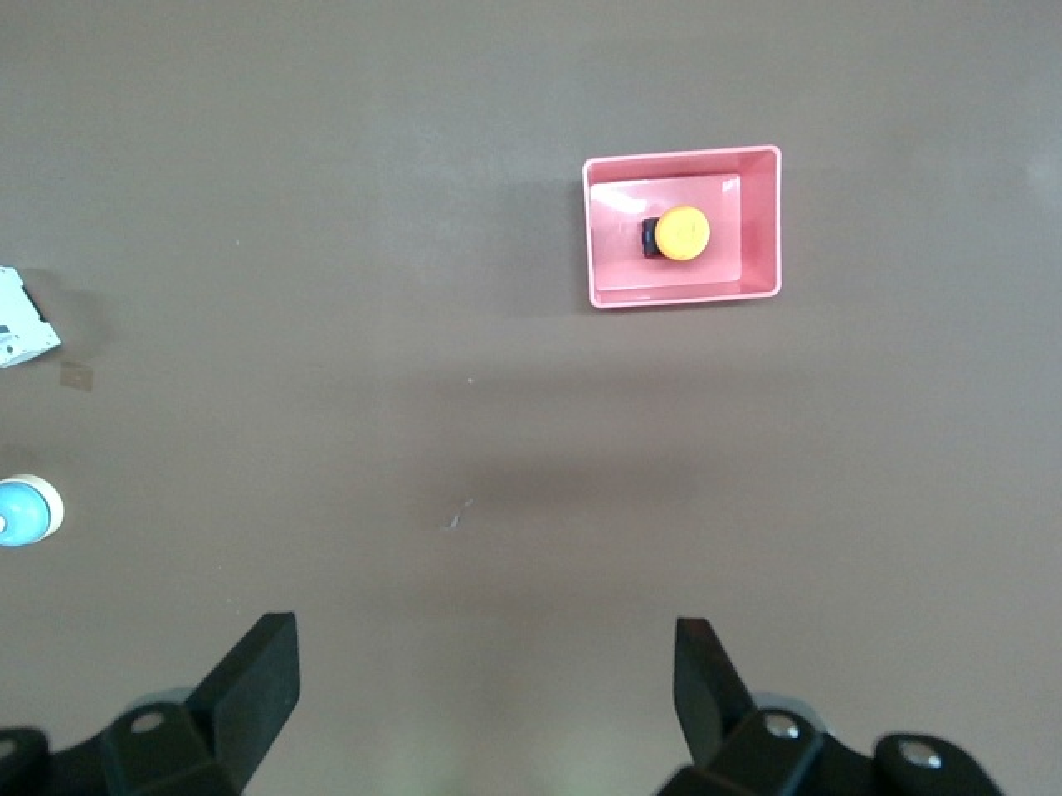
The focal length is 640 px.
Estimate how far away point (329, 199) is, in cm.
53.8
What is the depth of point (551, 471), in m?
0.586
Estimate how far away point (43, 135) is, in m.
0.528
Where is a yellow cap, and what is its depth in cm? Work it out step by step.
Position in the image: (684, 231)
Edges: (682, 206), (682, 261)
Apparent span = 261 − 206 = 55 px
Real span ≈ 3.9 cm
Distance from the camera = focal length × real span ÷ apparent span = 640 × 3.9 ÷ 55 = 45.4 cm
